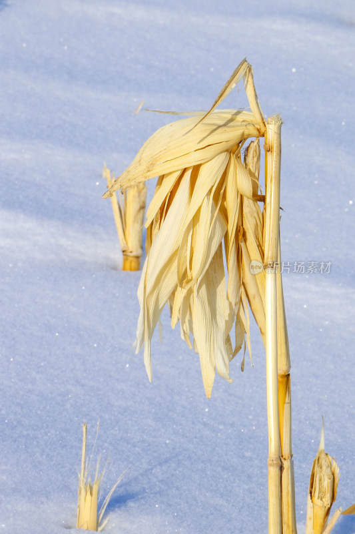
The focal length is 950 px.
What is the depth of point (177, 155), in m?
0.85
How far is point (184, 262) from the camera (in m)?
0.88
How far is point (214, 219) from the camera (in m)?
0.87
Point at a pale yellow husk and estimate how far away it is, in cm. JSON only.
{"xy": [202, 231], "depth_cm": 86.4}
